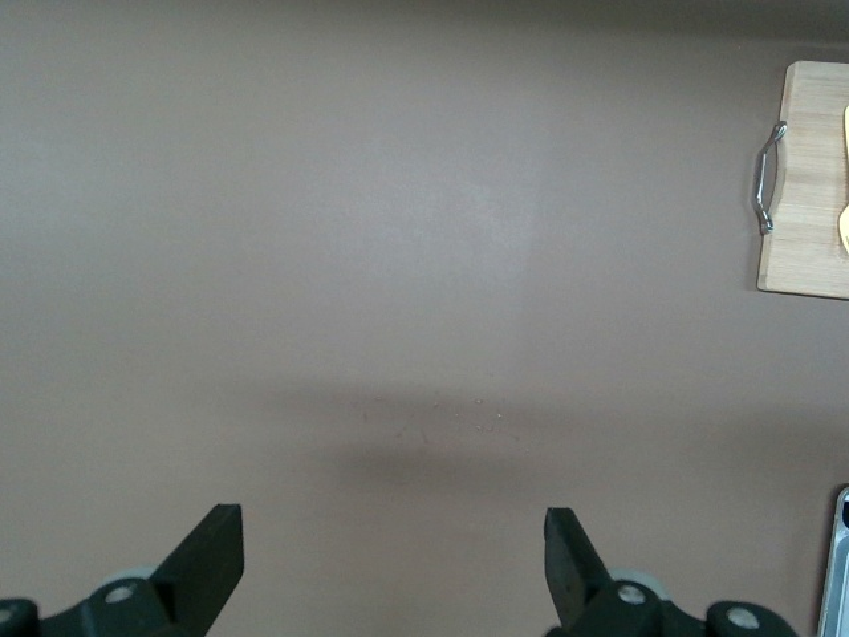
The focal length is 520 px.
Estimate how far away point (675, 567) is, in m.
0.581
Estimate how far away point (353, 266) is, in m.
0.568
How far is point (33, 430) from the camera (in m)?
0.596
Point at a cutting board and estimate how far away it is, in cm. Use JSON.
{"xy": [803, 255], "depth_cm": 54.0}
